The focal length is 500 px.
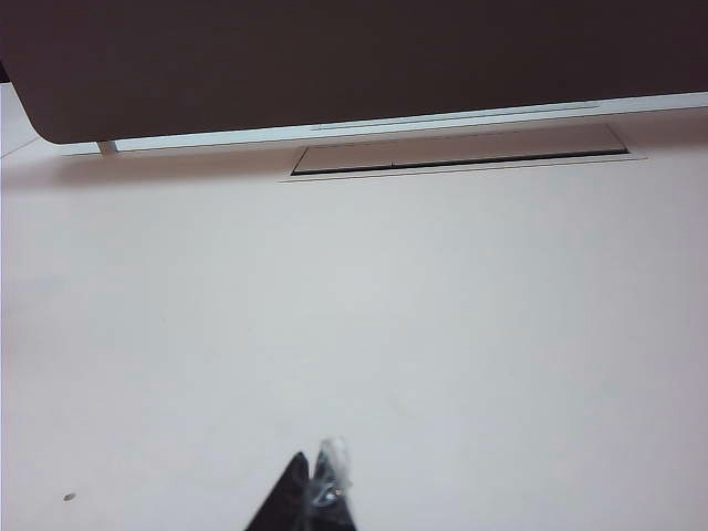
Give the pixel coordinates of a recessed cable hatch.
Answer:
[459, 149]

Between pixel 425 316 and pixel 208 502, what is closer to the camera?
pixel 208 502

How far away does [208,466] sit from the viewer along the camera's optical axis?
26.4 centimetres

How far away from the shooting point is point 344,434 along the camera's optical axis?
27.1 centimetres

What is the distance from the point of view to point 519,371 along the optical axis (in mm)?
294

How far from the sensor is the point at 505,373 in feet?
0.962

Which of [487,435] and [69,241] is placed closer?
[487,435]

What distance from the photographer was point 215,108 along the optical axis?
0.684m

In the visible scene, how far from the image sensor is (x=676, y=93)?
0.602 m

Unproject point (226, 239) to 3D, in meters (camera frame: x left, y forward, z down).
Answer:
(0.127, 0.478, -0.023)

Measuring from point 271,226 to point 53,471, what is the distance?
275 mm

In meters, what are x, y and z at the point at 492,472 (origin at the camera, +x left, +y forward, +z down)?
(-0.063, 0.241, 0.100)

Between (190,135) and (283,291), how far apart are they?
0.457 m

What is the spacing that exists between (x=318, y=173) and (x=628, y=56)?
0.385m

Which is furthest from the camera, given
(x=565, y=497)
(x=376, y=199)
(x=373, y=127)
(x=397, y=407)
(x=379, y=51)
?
(x=373, y=127)

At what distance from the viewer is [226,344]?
1.137 ft

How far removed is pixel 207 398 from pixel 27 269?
287 millimetres

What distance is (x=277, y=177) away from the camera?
59.5 centimetres
